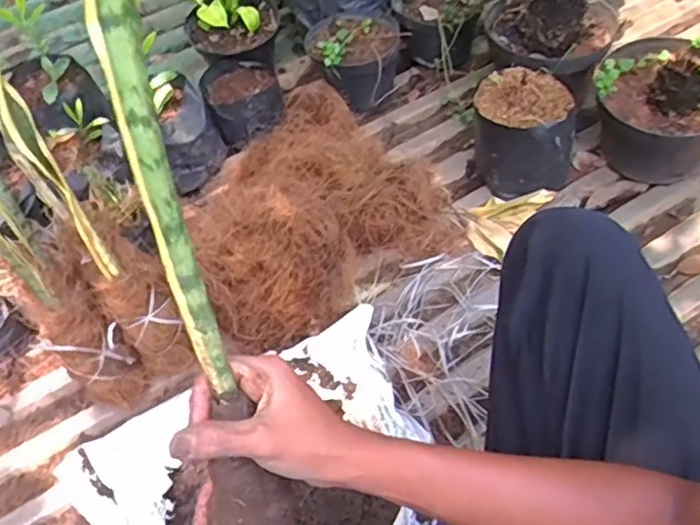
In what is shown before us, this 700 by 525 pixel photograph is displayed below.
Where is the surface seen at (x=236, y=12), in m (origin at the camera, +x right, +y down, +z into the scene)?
(-0.203, -0.449, 1.147)

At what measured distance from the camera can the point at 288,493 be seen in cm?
48.0

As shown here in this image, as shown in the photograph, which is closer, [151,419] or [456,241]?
[151,419]

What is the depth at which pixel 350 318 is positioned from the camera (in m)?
0.884

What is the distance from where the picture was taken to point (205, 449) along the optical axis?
40.5 cm

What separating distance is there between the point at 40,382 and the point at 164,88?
496 millimetres

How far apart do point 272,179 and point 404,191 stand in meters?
0.202

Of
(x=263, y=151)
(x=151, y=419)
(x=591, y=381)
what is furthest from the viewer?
(x=263, y=151)

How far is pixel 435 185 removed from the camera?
104.4 centimetres

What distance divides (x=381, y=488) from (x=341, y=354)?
0.419 m

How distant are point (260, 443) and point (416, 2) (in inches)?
39.57

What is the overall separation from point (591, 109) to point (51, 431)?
96.1cm

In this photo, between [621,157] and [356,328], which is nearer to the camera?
[356,328]

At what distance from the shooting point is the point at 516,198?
1006 mm

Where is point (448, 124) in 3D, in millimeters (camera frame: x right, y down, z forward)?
(177, -248, 1143)

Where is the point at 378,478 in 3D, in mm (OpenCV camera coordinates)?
(20, 151, 454)

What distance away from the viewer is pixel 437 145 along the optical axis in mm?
1152

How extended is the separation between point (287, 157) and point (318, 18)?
1.132ft

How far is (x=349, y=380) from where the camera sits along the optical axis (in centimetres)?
86.6

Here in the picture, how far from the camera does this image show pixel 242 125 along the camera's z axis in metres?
1.097

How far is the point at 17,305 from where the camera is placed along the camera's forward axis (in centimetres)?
93.1

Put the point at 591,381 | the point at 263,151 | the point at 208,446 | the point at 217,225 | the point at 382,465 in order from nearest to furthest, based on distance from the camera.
the point at 208,446, the point at 382,465, the point at 591,381, the point at 217,225, the point at 263,151

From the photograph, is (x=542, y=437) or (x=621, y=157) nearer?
(x=542, y=437)
